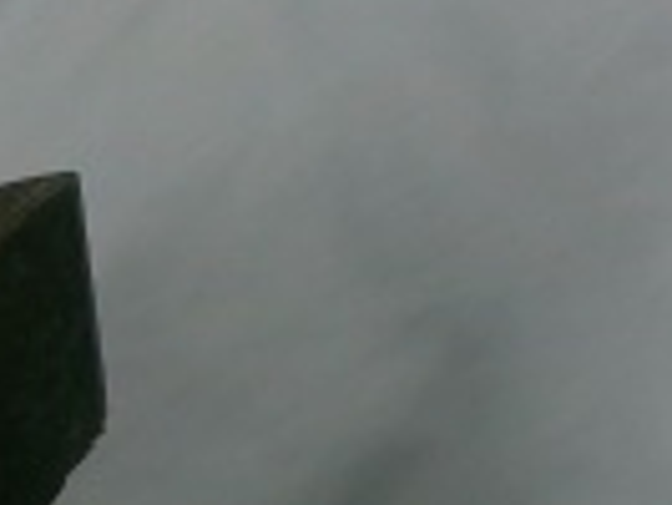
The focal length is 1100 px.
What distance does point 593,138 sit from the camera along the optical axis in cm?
14.6

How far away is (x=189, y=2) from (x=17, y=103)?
2.7cm

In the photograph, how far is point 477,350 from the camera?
0.456 ft

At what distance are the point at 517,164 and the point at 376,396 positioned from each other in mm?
36

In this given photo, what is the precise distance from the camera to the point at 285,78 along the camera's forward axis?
6.14 inches

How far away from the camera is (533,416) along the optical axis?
13.5 cm

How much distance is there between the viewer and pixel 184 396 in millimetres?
142

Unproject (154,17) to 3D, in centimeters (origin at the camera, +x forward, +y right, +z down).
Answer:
(16.2, -2.6, -3.4)

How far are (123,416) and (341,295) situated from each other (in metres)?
0.030

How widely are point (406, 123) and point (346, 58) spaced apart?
0.54 inches

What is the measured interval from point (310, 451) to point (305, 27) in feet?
0.196

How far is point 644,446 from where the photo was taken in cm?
13.2

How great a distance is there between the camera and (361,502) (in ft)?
0.441

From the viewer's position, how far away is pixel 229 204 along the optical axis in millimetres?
150

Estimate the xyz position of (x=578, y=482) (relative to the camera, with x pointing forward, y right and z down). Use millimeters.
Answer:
(132, 29, 27)

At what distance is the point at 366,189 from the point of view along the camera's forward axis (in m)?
0.148

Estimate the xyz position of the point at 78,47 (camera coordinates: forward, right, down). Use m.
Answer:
(0.162, -0.036, -0.029)
